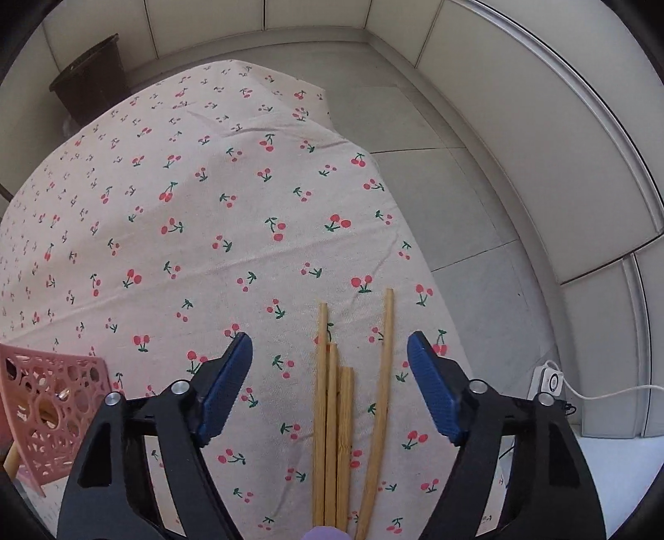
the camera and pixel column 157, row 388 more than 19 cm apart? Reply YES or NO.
NO
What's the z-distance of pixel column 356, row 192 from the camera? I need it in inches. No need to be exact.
7 in
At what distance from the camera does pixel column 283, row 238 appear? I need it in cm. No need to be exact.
16 cm
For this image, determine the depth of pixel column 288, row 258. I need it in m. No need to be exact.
0.16 m
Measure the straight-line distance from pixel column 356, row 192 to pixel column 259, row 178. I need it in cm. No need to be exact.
7 cm
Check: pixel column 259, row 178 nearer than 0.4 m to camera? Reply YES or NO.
YES
